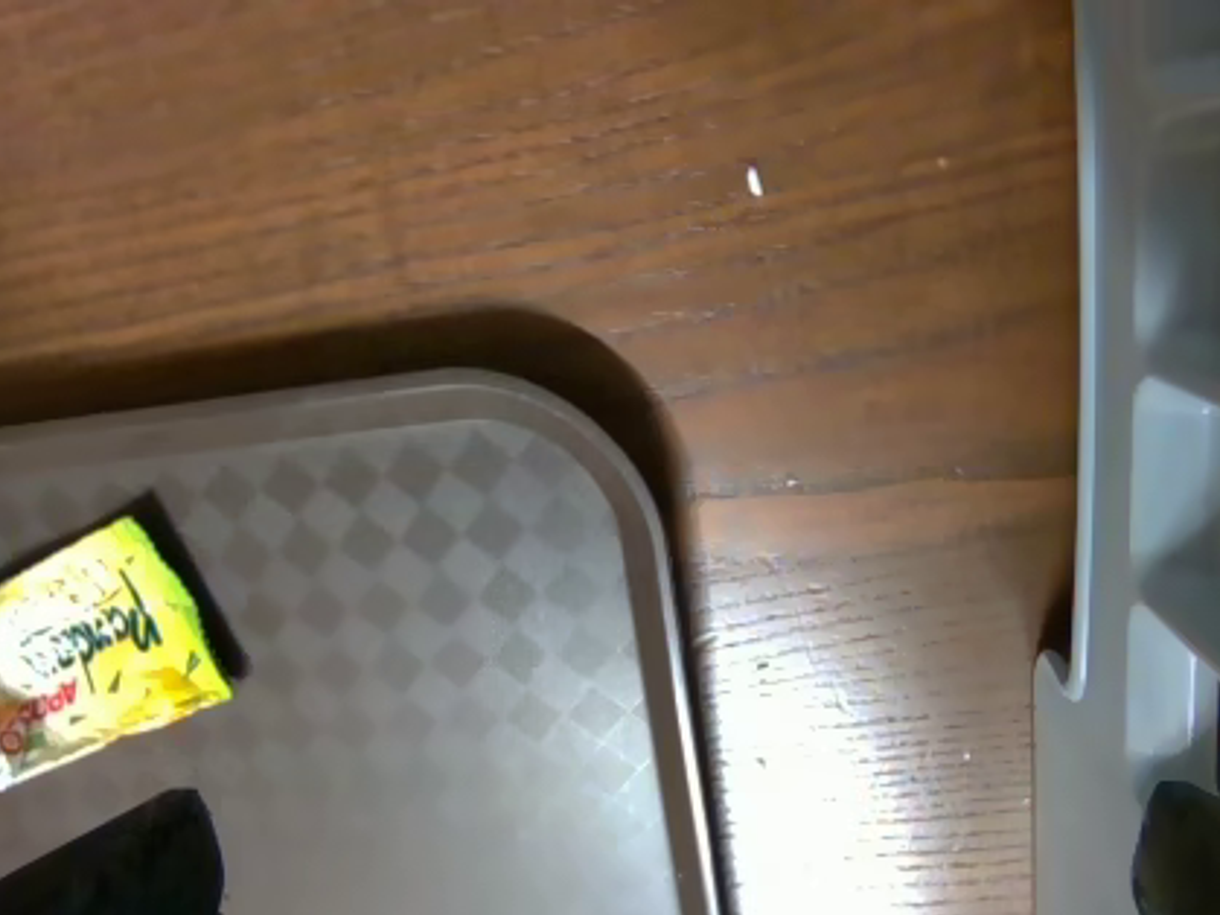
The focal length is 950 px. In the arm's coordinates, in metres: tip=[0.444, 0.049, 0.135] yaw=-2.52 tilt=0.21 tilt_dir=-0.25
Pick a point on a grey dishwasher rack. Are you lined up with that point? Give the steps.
Grey dishwasher rack: pixel (1163, 438)
Going straight down, the gripper lands at: (739, 506)
Offset right in the image: about 0.072 m
Offset up in the image: about 0.032 m
Image right, in the arm's axes = (cos(yaw), sin(yaw)) = (cos(-2.52), sin(-2.52)) = (-0.813, -0.582)
Image up, in the arm's axes = (-sin(yaw), cos(yaw)) = (0.582, -0.813)
Move = offset right * image right + offset up * image up = 0.072 * (-0.813, -0.582) + 0.032 * (0.582, -0.813) = (-0.040, -0.068) m
New position = tip + move = (0.444, 0.049) + (-0.040, -0.068) = (0.404, -0.019) m
Distance to move = sqrt((-0.040)^2 + (-0.068)^2) = 0.079 m
Lined up (within 0.02 m)? 0.079 >= 0.02, so no
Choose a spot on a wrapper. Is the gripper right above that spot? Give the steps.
Wrapper: pixel (80, 642)
Going straight down, the gripper lands at: (739, 506)
Offset right in the image: about -0.181 m
Offset up in the image: about -0.044 m
Image right, in the arm's axes = (cos(yaw), sin(yaw)) = (cos(-2.52), sin(-2.52)) = (-0.813, -0.582)
Image up, in the arm's axes = (-sin(yaw), cos(yaw)) = (0.582, -0.813)
Move = offset right * image right + offset up * image up = -0.181 * (-0.813, -0.582) + (-0.044) * (0.582, -0.813) = (0.122, 0.141) m
New position = tip + move = (0.444, 0.049) + (0.122, 0.141) = (0.566, 0.190) m
Distance to move = sqrt(0.122^2 + 0.141^2) = 0.186 m
Lined up (within 0.02 m)? 0.186 >= 0.02, so no
